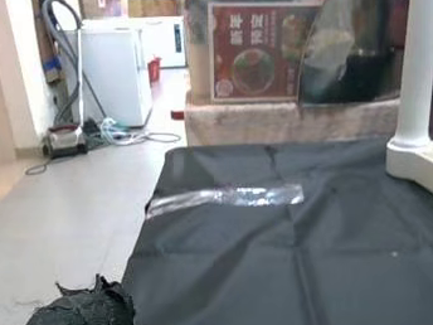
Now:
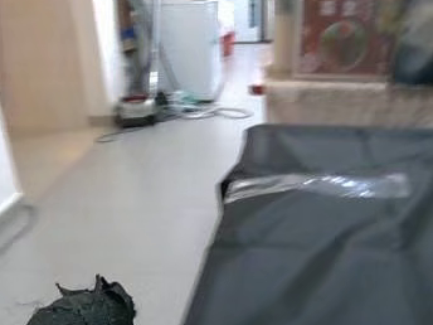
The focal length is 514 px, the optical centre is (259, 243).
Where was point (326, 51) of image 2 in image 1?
[238, 76]
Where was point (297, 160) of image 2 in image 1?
[210, 177]
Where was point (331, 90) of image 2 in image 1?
[246, 111]
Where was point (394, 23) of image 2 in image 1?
[297, 49]
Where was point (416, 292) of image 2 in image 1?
[303, 279]
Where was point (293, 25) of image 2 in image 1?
[207, 54]
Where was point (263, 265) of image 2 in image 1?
[177, 268]
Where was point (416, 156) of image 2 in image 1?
[315, 167]
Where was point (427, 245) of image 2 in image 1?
[316, 240]
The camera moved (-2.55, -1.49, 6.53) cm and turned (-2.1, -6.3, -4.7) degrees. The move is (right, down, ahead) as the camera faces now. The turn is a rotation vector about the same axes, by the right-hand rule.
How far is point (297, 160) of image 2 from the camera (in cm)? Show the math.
In image 1: (210, 177)
Lens distortion: small
Without the rotation = (210, 177) rotated by (2.1, 6.3, 4.7) degrees = (273, 157)
Disparity in x = 273 − 297 = -24 px
Pixels from centre = 273 − 259 = 14 px
Depth = (focal length × move right − pixels from centre × move ahead) / disparity = (514 × (-2.55) − 14 × 6.53) / (-24) = (-1310.7 − 91.42) / (-24) = -1402.12 / (-24) = 58.4 cm
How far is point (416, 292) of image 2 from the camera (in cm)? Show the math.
In image 1: (303, 279)
Lens distortion: small
Without the rotation = (303, 279) rotated by (2.1, 6.3, 4.7) degrees = (358, 266)
Disparity in x = 358 − 416 = -58 px
Pixels from centre = 358 − 259 = 99 px
Depth = (focal length × move right − pixels from centre × move ahead) / disparity = (514 × (-2.55) − 99 × 6.53) / (-58) = (-1310.7 − 646.47) / (-58) = -1957.17 / (-58) = 33.7 cm
